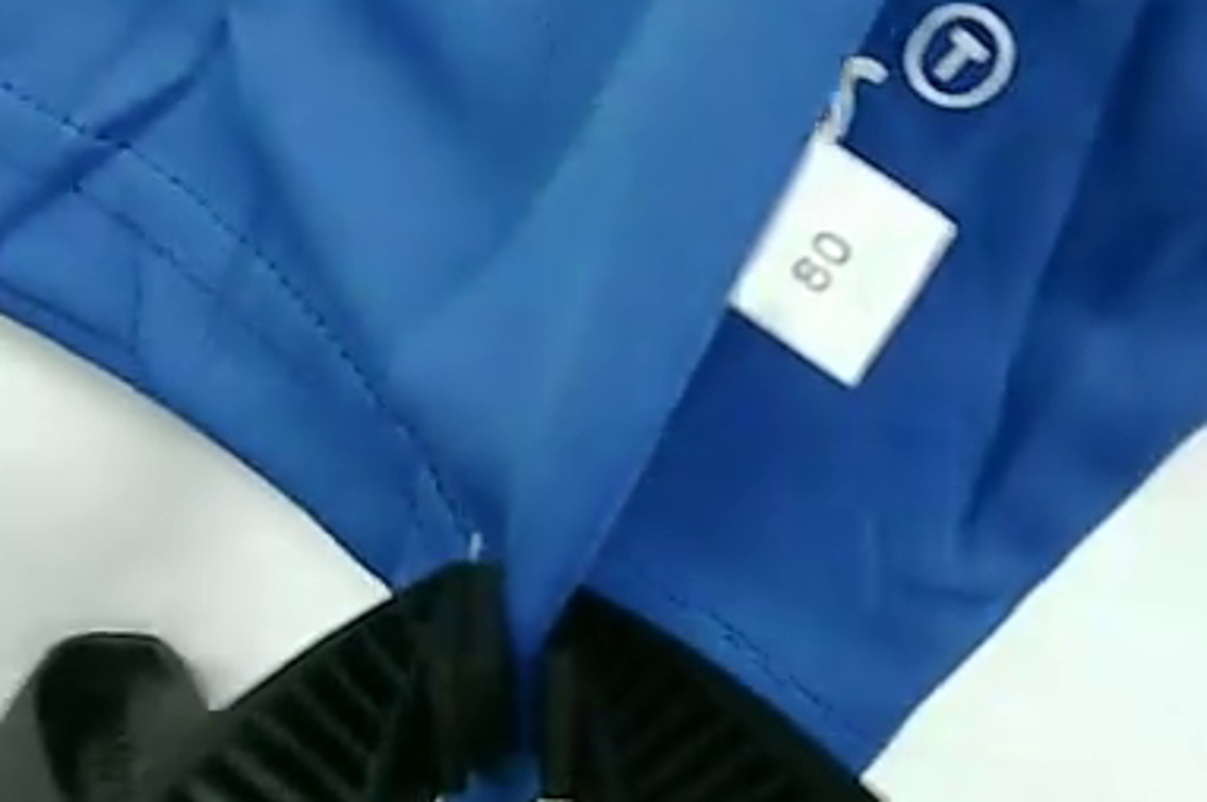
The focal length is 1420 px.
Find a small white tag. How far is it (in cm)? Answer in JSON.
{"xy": [851, 247], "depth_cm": 18.5}
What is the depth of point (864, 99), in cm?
17.7
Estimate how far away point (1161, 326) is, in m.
0.187
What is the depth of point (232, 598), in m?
0.211
